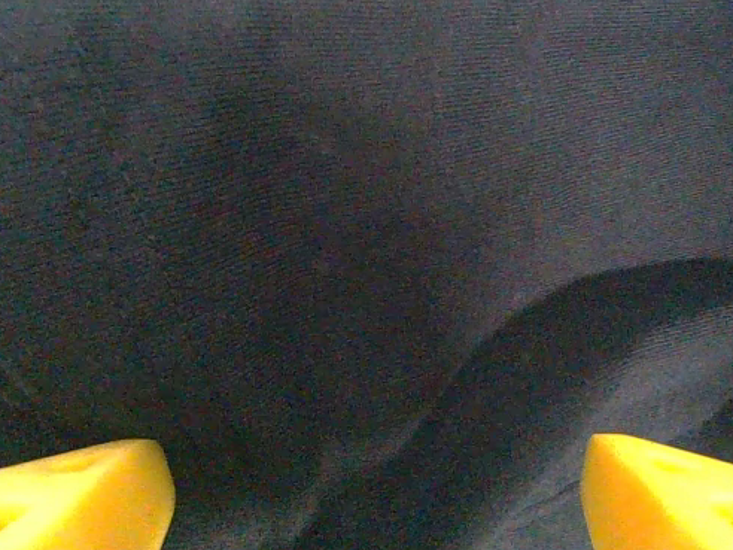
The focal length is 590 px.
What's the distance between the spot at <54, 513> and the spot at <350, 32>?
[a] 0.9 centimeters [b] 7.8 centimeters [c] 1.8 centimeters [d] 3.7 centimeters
b
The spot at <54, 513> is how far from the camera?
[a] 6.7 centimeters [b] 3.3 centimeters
a
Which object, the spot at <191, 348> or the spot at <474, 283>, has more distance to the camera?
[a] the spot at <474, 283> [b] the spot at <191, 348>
a
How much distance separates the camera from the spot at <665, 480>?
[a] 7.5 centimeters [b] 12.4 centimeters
a
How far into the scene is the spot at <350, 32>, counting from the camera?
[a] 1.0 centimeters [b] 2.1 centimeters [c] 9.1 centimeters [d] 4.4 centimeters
c
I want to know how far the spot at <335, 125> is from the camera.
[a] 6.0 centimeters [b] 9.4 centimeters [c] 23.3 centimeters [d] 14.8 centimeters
b
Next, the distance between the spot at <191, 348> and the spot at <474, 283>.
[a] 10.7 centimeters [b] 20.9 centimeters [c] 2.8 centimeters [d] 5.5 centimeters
d
